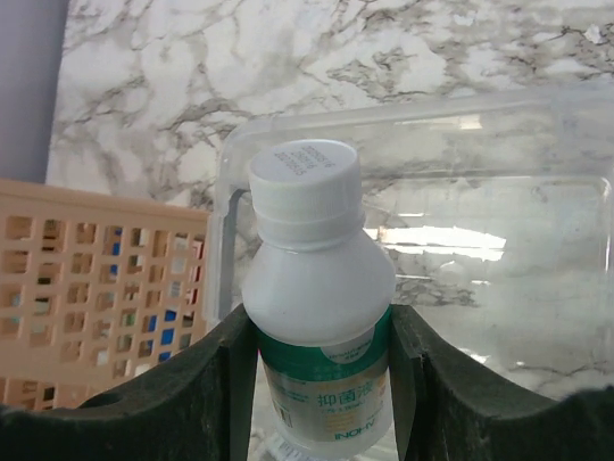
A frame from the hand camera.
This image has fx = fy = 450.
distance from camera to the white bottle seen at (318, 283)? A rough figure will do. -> Maybe 11 centimeters.
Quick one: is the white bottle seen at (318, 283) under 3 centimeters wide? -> No
